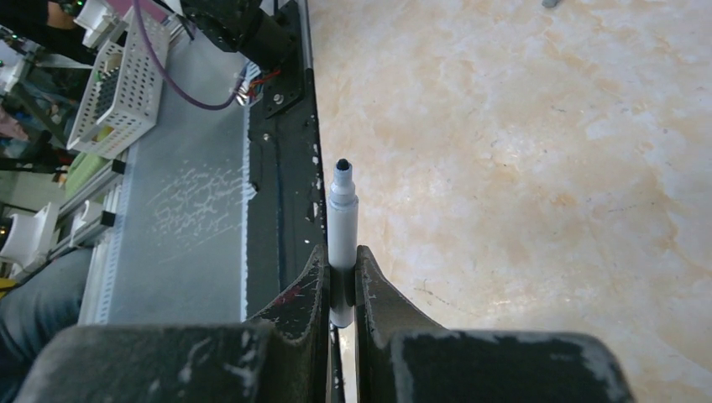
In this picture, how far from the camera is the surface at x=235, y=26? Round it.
about 42 cm
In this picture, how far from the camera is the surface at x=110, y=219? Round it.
about 69 cm
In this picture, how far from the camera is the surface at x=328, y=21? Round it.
about 49 cm
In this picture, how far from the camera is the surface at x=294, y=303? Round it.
about 9 cm
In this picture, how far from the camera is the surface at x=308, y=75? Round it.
about 48 cm
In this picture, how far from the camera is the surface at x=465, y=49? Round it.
about 34 cm
